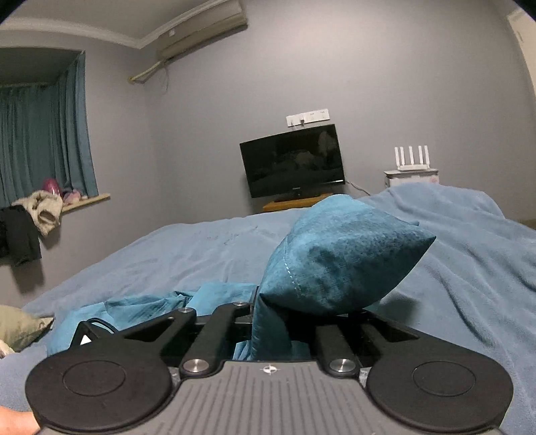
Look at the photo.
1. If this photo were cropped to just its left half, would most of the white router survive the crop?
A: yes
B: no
B: no
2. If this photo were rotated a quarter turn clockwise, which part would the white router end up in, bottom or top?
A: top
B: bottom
B: bottom
